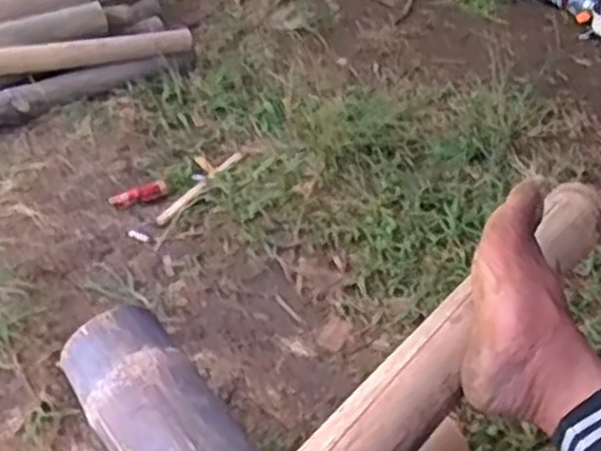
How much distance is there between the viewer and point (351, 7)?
1851mm

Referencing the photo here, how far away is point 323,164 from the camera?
132.0 centimetres

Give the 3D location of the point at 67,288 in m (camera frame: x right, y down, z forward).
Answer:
(-0.297, 0.080, 1.117)

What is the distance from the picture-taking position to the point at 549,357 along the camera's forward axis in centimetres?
67.1

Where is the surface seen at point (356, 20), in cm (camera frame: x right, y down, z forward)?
(12.6, -46.2, 181.1)

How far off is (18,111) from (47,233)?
365 mm

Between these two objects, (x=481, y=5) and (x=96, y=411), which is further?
(x=481, y=5)

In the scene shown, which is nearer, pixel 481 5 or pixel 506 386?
pixel 506 386

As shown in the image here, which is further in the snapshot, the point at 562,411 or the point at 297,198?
the point at 297,198

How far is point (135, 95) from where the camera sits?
60.52 inches

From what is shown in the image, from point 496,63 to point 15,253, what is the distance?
0.898 m

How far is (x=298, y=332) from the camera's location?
1.067 metres

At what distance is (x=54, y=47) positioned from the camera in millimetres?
1506

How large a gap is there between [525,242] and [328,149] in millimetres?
639

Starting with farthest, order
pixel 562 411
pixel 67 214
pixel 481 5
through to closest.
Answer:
pixel 481 5 > pixel 67 214 > pixel 562 411

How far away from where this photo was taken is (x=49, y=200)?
4.208ft

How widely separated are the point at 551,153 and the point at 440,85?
295mm

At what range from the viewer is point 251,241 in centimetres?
119.5

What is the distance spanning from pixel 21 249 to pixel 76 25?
1.908 ft

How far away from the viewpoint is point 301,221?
1226mm

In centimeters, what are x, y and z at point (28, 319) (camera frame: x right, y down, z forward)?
(-32.3, 11.2, 104.9)

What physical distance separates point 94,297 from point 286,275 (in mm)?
248

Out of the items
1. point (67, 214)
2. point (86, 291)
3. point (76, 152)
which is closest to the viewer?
point (86, 291)
